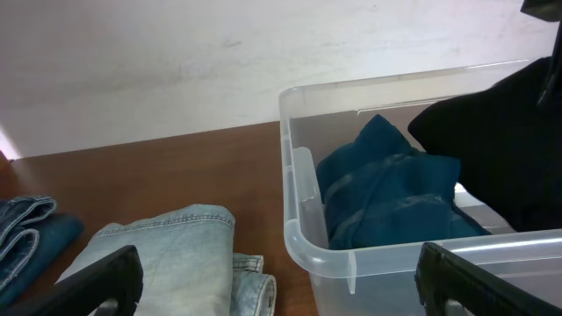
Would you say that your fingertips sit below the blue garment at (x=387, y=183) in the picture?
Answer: Yes.
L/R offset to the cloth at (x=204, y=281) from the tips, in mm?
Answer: In the left-right direction, the cloth at (x=204, y=281) is displaced from the claw by 66 mm to the left.
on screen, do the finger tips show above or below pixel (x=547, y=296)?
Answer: In the image, the finger tips are above pixel (x=547, y=296).
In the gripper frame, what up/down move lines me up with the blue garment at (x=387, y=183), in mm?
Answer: For the arm to point straight at the blue garment at (x=387, y=183), its up/down shift in the end effector's frame is 71 mm down.
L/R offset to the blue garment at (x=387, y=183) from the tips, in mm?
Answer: In the left-right direction, the blue garment at (x=387, y=183) is displaced from the claw by 103 mm to the right.
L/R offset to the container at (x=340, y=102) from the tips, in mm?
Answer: In the left-right direction, the container at (x=340, y=102) is displaced from the claw by 72 mm to the right.
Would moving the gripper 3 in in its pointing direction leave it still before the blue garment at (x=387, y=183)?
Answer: Yes
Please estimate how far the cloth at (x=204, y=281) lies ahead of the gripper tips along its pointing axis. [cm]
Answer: Moving straight along its axis, the tool tip reaches the level of the cloth at (x=204, y=281) after 10.1 cm.
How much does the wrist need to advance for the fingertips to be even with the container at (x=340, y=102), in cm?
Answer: The forward distance from the fingertips along the gripper's axis to the container at (x=340, y=102) is 27.8 cm.
